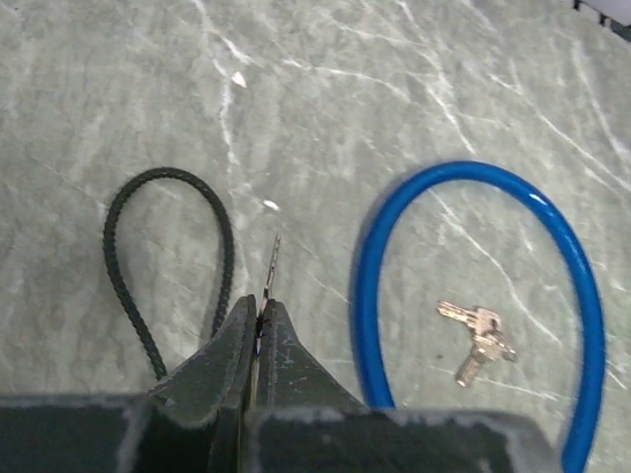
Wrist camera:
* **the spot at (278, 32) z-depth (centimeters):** 29.9
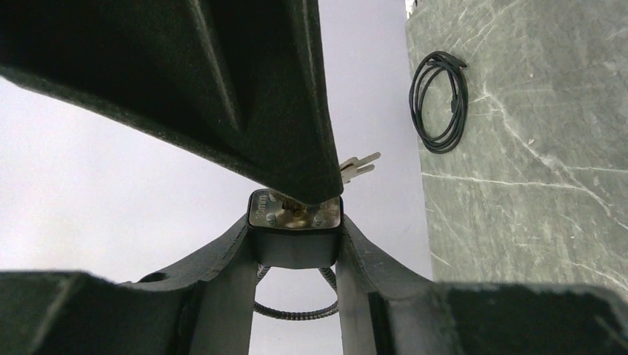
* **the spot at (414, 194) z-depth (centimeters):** 61.8
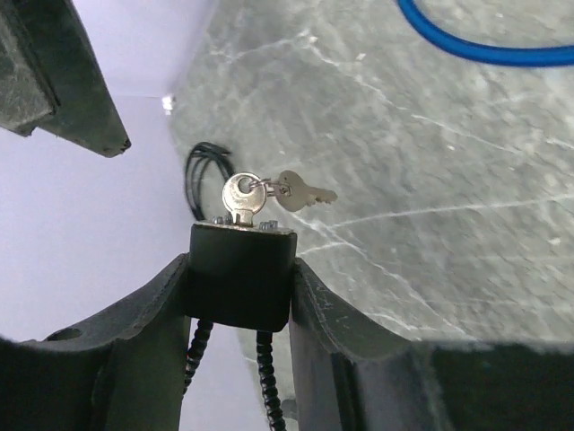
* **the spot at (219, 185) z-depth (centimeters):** 62.2
